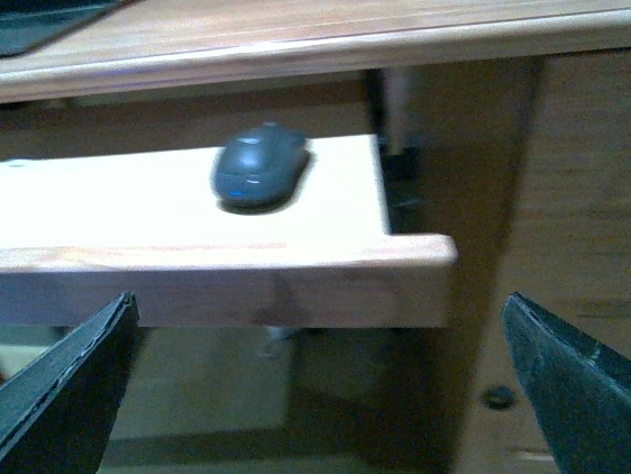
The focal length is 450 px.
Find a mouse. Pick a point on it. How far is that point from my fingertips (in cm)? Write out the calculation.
Where the fingertips would meet: at (314, 310), depth ≈ 10.0 cm
Mouse: at (261, 165), depth ≈ 29.1 cm
Forward = object depth − fingertip depth = 29.1 − 10.0 = 19.1 cm
Right of the fingertips ≈ -2.0 cm
Down from the fingertips ≈ -5.1 cm
Total distance = √(forward² + right² + down²) = √(19.1² + (-2.0)² + (-5.1)²) = 19.9 cm
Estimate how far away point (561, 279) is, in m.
0.45
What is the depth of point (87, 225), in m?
0.31
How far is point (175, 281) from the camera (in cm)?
23.7
